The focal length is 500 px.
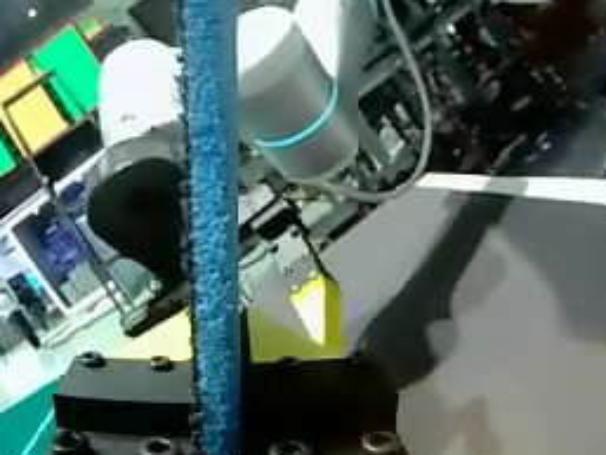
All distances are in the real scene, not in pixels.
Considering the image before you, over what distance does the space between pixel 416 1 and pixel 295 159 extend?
7.372ft

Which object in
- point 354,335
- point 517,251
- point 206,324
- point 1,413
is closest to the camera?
point 206,324

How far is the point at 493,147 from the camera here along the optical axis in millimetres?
2782

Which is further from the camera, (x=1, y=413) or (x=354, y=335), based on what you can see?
(x=1, y=413)

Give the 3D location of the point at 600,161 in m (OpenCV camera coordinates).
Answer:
(1.328, -0.221, 1.931)

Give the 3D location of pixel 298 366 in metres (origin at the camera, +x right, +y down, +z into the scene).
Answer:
(0.000, 0.027, 0.093)

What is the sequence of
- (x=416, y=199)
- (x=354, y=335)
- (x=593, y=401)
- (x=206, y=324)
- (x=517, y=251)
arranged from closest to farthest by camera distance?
(x=206, y=324) < (x=593, y=401) < (x=517, y=251) < (x=354, y=335) < (x=416, y=199)

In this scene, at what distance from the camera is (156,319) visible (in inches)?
11.86

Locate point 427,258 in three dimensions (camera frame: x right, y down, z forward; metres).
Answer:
(0.165, 0.044, 0.650)

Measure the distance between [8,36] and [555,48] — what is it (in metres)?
6.635

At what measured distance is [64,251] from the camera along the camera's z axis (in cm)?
588.2

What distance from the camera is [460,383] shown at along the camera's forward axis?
395 millimetres

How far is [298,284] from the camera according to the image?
0.834 feet

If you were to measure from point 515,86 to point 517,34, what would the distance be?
1.414 ft

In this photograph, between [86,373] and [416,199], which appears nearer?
[86,373]

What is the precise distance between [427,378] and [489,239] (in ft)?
0.706

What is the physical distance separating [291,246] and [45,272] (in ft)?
21.145

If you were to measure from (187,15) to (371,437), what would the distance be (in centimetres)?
7.3

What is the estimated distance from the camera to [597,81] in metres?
2.232

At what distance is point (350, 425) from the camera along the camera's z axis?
85 mm

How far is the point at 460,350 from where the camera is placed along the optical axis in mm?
436

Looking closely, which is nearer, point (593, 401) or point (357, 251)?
point (593, 401)

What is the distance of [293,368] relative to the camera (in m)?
0.093
